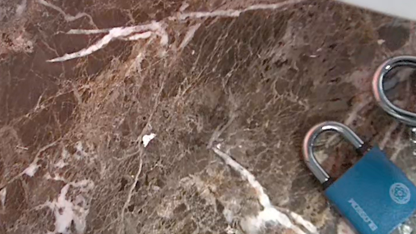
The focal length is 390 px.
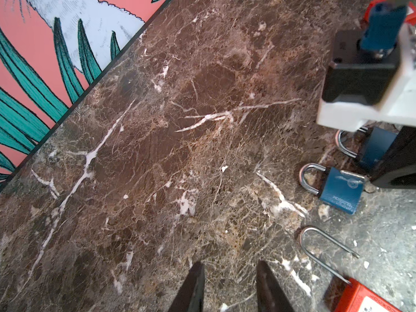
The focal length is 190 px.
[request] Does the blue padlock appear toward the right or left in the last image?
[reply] right
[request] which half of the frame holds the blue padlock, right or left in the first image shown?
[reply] right
